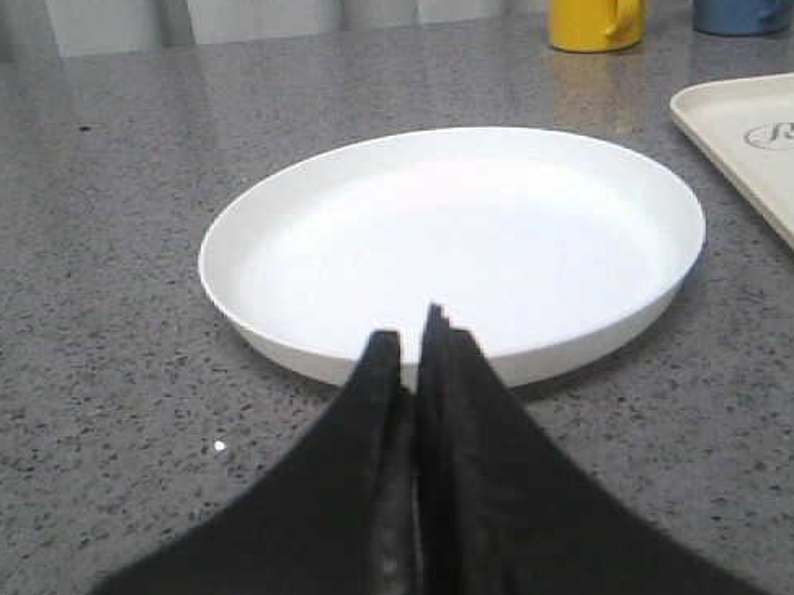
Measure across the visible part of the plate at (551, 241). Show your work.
True span ≈ 17.2 cm
Edge pixels: (200, 256), (696, 256)
Span in the image = 696 − 200 = 496 px
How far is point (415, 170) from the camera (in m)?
0.38
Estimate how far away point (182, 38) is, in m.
0.72
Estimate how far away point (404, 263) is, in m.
0.31
